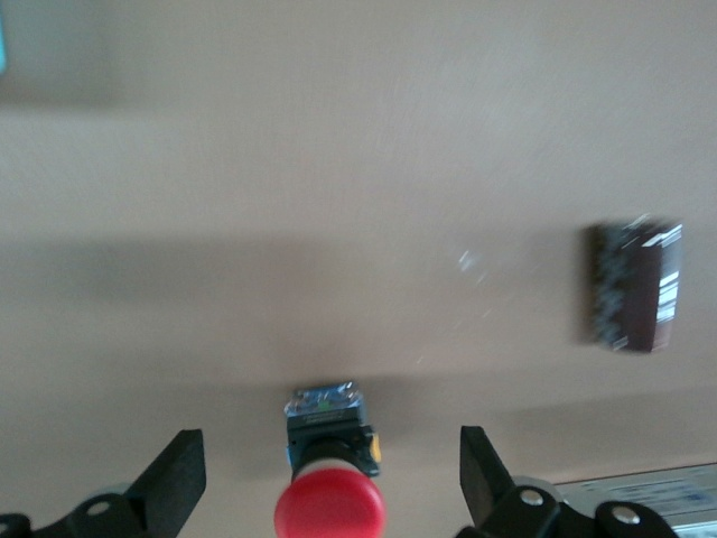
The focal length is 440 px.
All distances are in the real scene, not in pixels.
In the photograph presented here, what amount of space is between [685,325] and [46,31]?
0.328 meters

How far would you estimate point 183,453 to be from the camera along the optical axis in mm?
132

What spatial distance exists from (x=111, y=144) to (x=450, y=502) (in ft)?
0.796

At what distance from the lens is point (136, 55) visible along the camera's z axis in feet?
0.590

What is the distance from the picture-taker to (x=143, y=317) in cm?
20.0

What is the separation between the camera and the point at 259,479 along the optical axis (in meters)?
0.221

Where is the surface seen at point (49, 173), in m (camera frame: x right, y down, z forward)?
(-0.134, -0.043, 0.185)

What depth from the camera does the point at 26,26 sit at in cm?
17.4

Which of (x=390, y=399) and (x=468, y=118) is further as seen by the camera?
(x=390, y=399)

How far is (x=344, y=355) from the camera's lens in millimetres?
213

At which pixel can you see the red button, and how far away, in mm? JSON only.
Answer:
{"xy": [331, 493], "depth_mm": 140}

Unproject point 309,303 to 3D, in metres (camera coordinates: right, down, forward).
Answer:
(-0.025, 0.014, 0.206)

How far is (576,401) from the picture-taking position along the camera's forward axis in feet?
0.752

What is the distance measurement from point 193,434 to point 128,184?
113 mm

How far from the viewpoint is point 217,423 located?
0.213 metres

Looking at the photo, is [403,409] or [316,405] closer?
[316,405]

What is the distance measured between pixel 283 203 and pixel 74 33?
0.353ft
